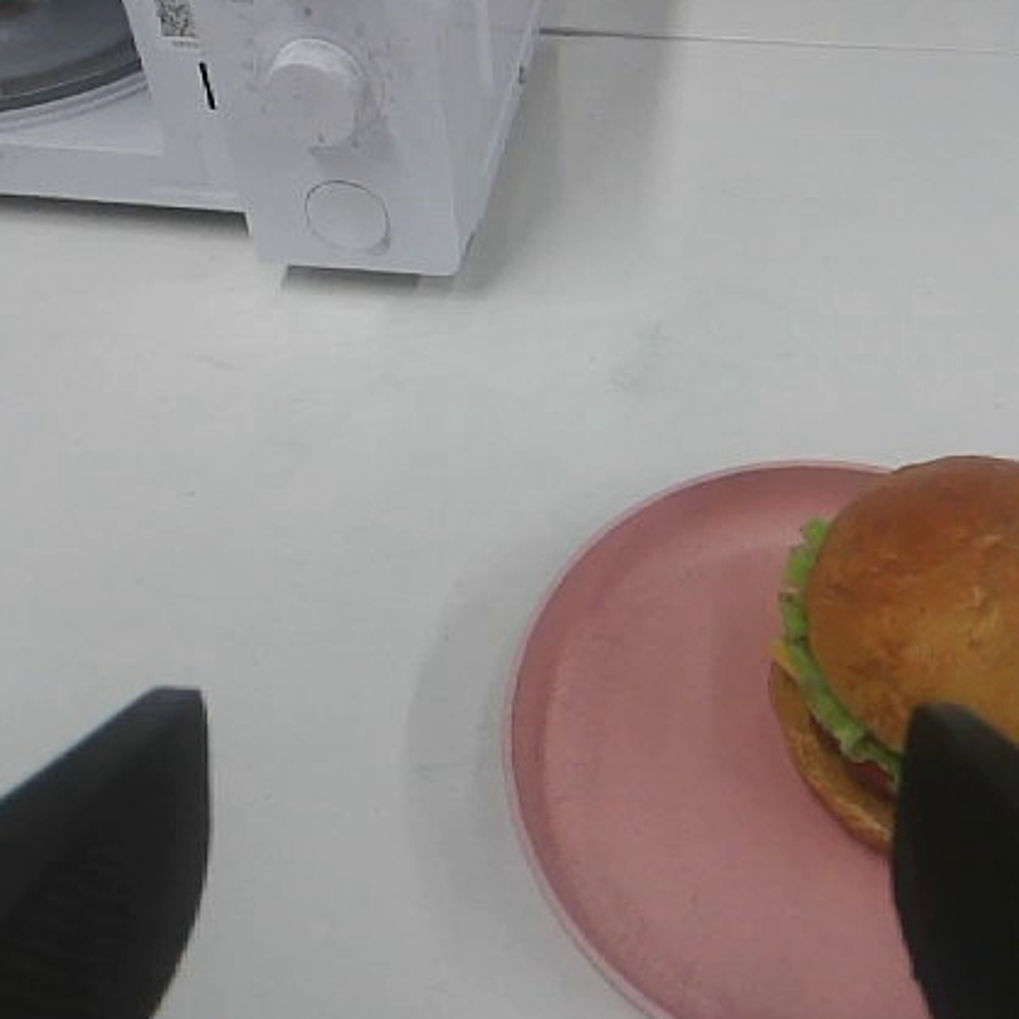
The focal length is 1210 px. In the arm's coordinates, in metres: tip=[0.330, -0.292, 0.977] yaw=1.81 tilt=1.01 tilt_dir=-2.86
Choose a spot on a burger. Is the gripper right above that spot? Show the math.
Burger: pixel (993, 622)
Where the gripper would land: below the image
Gap right in the image ≈ 0.102 m
Gap up in the image ≈ 0.105 m
Image right, in the arm's axes = (cos(yaw), sin(yaw)) = (cos(1.81), sin(1.81)) = (-0.237, 0.972)
Image up, in the arm's axes = (-sin(yaw), cos(yaw)) = (-0.972, -0.237)
Move = gap right * image right + gap up * image up = 0.102 * (-0.237, 0.972) + 0.105 * (-0.972, -0.237) = (-0.126, 0.074) m
Goal = tip + move = (0.330, -0.292) + (-0.126, 0.074) = (0.204, -0.218) m
Length of the move = sqrt((-0.126)^2 + 0.074^2) = 0.146 m
Lined up (within 0.02 m)? 0.146 >= 0.02, so no
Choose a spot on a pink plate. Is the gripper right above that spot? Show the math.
Pink plate: pixel (637, 756)
Where the gripper would land: below the image
Gap right in the image ≈ 0.013 m
Gap up in the image ≈ 0.112 m
Image right, in the arm's axes = (cos(yaw), sin(yaw)) = (cos(1.81), sin(1.81)) = (-0.237, 0.972)
Image up, in the arm's axes = (-sin(yaw), cos(yaw)) = (-0.972, -0.237)
Move = gap right * image right + gap up * image up = 0.013 * (-0.237, 0.972) + 0.112 * (-0.972, -0.237) = (-0.112, -0.014) m
Goal = tip + move = (0.330, -0.292) + (-0.112, -0.014) = (0.218, -0.306) m
Length of the move = sqrt((-0.112)^2 + (-0.014)^2) = 0.113 m
Lined up (within 0.02 m)? 0.113 >= 0.02, so no
